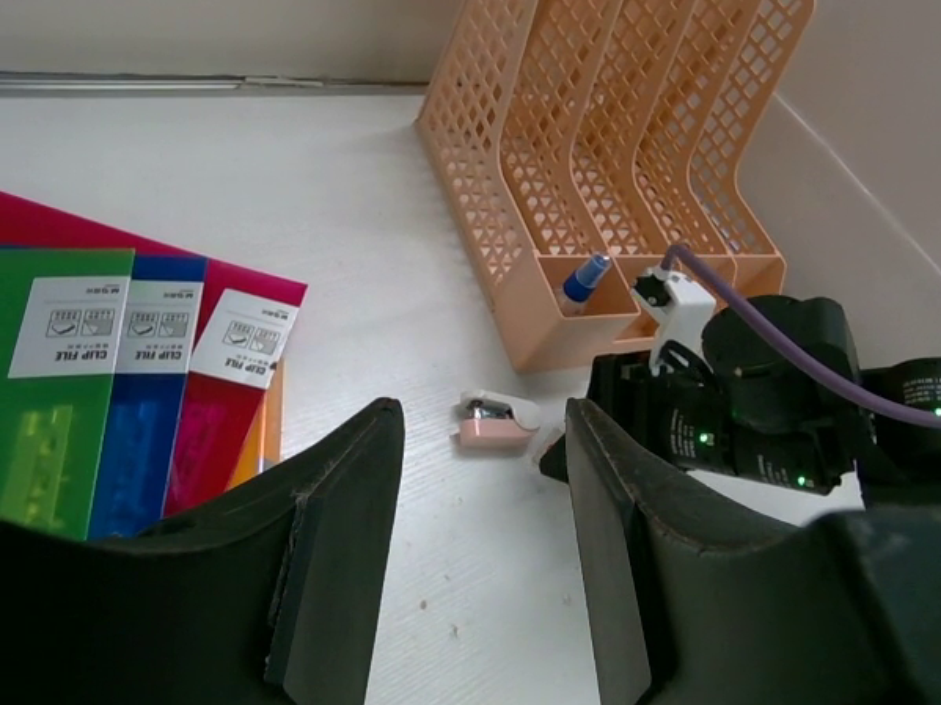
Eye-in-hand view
Q1. If a wipe transition reveals the image starting from the right edge, is the gripper revealed before or after the red notebook?
A1. before

Q2. Relative to the red notebook, is the camera's pointing error a leftward one?
A2. no

Q3. Does dragging the blue cover at (145, 412) leftward take it away from the middle of the image?
A3. yes

